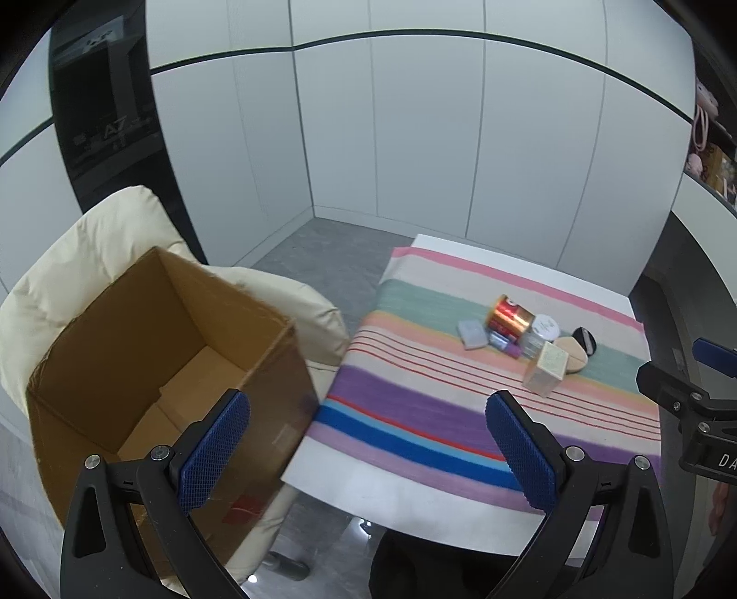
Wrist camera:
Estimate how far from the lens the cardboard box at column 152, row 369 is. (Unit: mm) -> Approximately 354mm
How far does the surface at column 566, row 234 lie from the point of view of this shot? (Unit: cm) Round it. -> Approximately 97cm
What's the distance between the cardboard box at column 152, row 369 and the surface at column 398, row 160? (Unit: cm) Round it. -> Approximately 122cm
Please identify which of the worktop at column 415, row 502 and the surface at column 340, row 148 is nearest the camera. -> The worktop at column 415, row 502
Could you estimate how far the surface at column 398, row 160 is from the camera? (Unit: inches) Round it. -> Approximately 45in
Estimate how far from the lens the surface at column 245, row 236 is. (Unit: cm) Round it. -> Approximately 122cm
